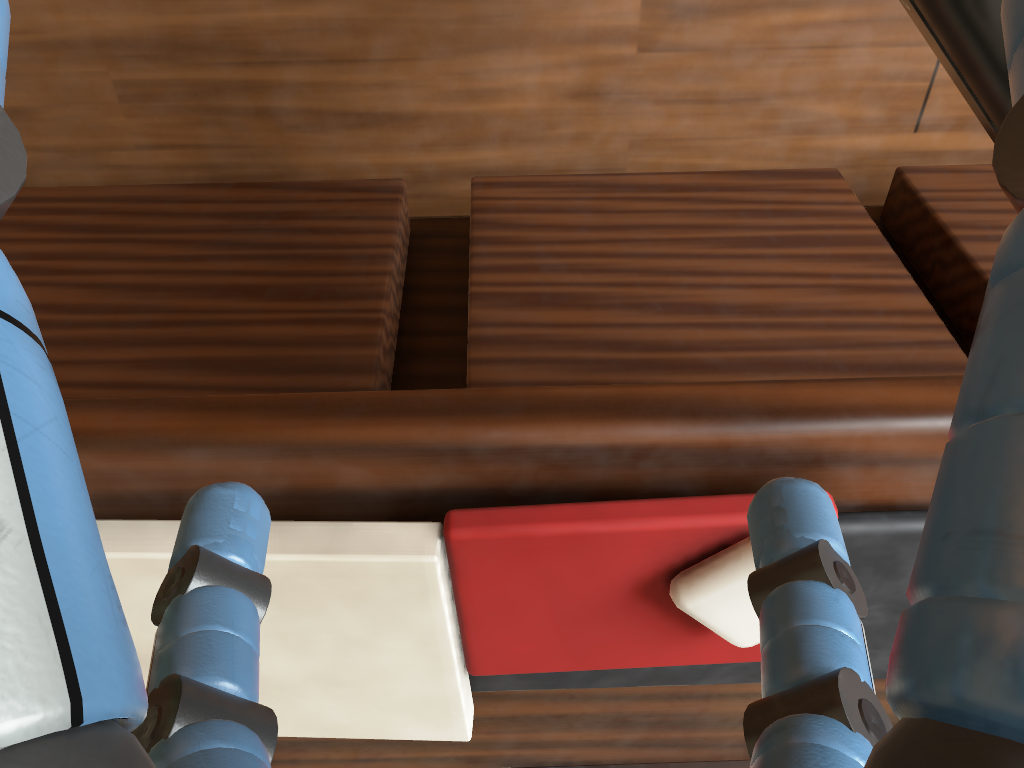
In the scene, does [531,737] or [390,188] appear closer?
[531,737]

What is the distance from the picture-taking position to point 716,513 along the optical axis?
575 mm

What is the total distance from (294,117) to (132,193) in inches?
11.58

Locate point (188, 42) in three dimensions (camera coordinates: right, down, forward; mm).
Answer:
(-453, -479, 1148)

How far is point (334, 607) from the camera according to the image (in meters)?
0.613

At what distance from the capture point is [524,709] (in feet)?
2.781

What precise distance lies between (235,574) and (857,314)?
0.786 meters

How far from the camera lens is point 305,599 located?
0.608m

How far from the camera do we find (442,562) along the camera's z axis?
585 millimetres

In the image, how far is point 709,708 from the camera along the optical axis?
2.812 ft

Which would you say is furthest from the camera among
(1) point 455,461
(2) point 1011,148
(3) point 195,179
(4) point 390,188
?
(3) point 195,179

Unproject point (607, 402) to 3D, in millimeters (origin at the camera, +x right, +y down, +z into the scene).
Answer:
(70, 14, 602)

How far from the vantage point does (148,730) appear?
0.125 m

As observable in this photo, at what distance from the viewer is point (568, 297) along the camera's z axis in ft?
2.797

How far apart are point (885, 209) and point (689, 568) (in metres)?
0.718

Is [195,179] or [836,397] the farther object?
[195,179]

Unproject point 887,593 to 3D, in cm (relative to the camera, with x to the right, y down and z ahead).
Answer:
(31.4, 17.5, 68.4)

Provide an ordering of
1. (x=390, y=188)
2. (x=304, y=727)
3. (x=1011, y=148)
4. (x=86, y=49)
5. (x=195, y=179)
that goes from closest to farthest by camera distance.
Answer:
(x=1011, y=148) → (x=304, y=727) → (x=390, y=188) → (x=86, y=49) → (x=195, y=179)

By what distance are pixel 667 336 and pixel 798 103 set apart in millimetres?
634

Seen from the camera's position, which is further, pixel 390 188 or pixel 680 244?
pixel 390 188

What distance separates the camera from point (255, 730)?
13.0cm

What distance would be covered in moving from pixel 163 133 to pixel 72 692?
1.350m

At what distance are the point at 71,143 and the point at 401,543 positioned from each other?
1008mm
